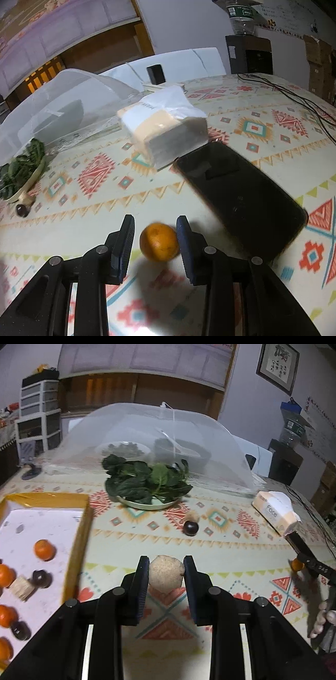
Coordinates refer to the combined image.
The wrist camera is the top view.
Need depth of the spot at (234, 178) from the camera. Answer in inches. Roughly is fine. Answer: About 6 in.
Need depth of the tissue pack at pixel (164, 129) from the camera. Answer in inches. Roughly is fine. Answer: About 7 in.
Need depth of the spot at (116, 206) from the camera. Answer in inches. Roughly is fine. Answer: About 7 in.
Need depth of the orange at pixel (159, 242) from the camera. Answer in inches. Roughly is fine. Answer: About 4 in.
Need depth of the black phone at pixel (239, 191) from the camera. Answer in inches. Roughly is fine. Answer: About 6 in.
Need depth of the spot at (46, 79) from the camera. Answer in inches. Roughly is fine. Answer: About 41 in.
